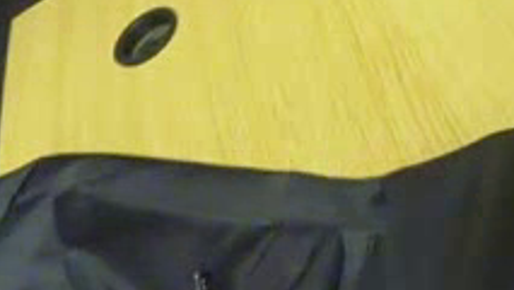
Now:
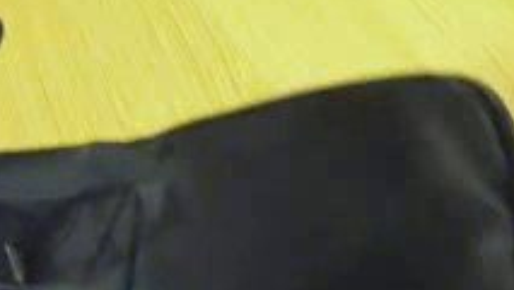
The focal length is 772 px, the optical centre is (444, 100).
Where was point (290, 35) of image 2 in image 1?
[468, 24]
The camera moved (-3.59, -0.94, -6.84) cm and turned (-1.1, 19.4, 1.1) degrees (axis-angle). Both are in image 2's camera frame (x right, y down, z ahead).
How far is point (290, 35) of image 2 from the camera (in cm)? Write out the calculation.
Same point in image 1: (468, 24)
Lens distortion: too large to triangulate
Depth ≈ 49.2 cm
